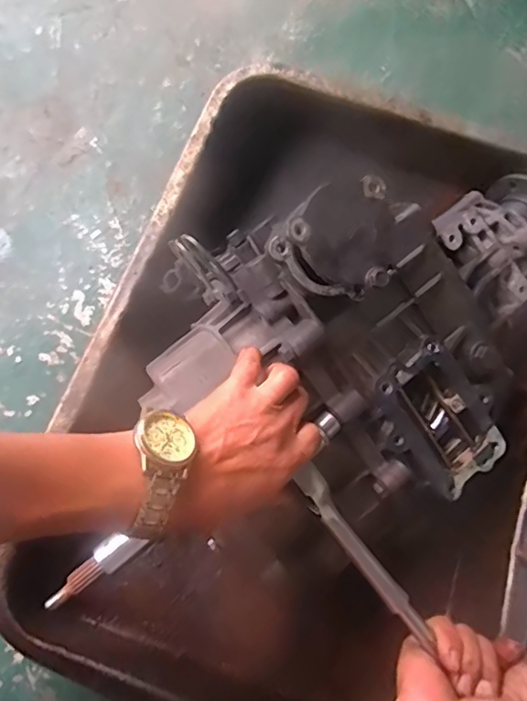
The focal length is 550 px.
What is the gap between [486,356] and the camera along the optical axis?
47.2 cm

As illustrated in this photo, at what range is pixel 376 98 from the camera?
591mm

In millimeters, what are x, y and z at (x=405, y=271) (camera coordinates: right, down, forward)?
(122, -69, 468)

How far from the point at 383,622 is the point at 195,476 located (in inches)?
11.89

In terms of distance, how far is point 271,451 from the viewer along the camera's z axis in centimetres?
37.4

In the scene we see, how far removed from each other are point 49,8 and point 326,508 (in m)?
0.762

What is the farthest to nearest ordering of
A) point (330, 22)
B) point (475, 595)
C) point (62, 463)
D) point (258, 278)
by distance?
point (330, 22) → point (475, 595) → point (258, 278) → point (62, 463)

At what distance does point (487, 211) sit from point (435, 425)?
0.219m

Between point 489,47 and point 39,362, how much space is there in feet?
2.407

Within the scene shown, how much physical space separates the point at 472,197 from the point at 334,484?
0.317 metres

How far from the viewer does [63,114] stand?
0.690 m

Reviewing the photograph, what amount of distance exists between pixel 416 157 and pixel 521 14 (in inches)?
13.55

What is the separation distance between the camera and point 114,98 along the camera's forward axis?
2.310 feet

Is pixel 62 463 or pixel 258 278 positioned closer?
pixel 62 463

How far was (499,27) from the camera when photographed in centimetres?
74.2

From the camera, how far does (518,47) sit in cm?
73.8

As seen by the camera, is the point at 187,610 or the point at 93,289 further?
the point at 93,289

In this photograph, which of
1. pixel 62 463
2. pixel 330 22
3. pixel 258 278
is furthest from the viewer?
pixel 330 22

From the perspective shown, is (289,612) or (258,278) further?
(289,612)

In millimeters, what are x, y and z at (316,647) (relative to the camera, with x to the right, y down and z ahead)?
(49, 272, 552)

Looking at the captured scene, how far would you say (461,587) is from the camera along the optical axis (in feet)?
1.861

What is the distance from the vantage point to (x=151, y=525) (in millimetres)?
332

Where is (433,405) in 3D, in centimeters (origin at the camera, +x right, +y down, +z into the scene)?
(14.4, 4.4, 47.9)
